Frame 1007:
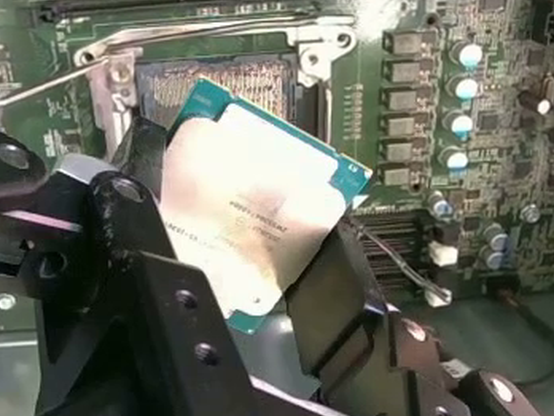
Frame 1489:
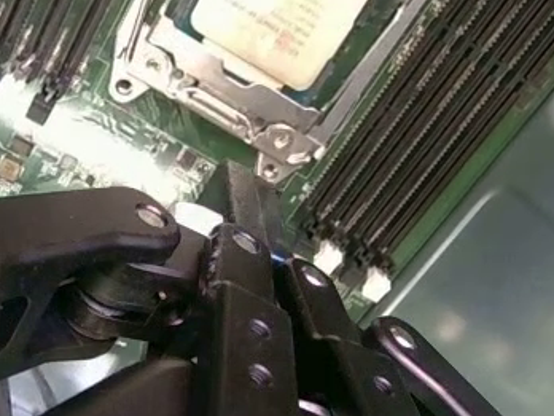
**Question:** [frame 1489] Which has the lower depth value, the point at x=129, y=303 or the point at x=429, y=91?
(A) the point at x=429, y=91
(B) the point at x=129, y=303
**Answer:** (B)

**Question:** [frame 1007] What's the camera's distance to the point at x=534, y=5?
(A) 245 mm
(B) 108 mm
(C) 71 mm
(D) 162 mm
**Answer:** (A)

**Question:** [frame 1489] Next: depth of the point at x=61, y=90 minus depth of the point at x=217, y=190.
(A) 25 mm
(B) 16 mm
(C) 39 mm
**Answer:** (C)

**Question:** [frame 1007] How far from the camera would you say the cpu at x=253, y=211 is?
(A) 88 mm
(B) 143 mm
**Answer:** (B)

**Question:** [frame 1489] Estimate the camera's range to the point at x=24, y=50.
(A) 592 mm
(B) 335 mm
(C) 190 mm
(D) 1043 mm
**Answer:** (C)

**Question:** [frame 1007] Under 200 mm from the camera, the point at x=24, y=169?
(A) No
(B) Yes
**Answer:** (B)

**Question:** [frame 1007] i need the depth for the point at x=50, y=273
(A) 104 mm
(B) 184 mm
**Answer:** (A)

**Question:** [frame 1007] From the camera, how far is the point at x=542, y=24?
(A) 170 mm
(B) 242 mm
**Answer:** (B)

